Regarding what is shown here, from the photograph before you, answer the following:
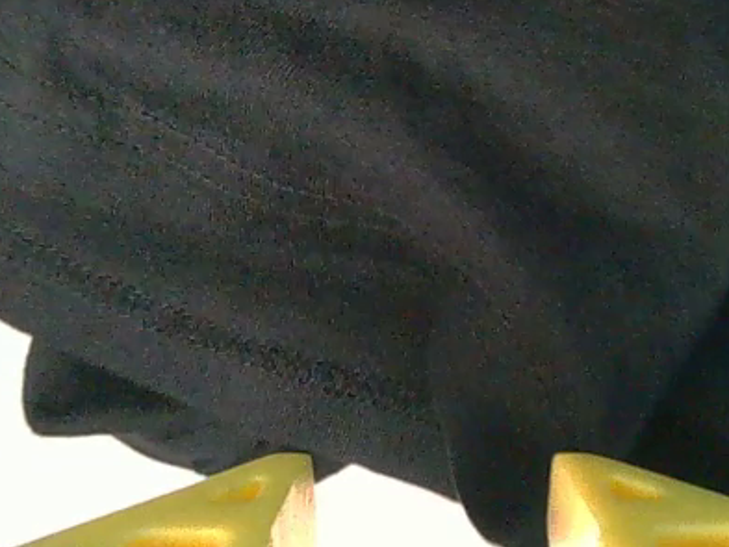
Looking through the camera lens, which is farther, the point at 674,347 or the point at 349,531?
the point at 349,531

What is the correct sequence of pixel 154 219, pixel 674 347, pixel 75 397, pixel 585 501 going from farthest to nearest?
pixel 75 397 > pixel 154 219 > pixel 674 347 > pixel 585 501

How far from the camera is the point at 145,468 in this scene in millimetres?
173

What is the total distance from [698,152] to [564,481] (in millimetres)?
47

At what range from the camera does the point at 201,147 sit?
4.57 inches

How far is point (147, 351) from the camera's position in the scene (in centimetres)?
12.7

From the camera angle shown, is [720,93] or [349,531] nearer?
[720,93]

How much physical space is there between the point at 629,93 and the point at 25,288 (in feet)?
0.35

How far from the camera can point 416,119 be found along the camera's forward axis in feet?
0.33

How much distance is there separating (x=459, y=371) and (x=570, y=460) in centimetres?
2.5

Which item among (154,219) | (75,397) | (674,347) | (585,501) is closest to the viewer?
(585,501)

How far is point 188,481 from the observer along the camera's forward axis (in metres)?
0.17

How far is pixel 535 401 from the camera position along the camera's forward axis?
0.10 m

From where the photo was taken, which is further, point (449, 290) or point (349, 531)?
point (349, 531)

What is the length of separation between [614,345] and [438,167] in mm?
36

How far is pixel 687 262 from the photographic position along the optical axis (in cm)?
9.9

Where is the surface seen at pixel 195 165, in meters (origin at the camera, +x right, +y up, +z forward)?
(-0.027, 0.017, 0.117)

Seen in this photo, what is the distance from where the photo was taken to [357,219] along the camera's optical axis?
11.2 cm

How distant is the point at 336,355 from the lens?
12.0 centimetres

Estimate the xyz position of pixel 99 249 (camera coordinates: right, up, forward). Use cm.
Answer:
(-4.5, 0.4, 12.8)

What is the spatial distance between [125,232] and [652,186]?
85 millimetres

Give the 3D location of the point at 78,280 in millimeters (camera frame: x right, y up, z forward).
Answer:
(-49, -1, 129)

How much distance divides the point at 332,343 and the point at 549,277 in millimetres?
38
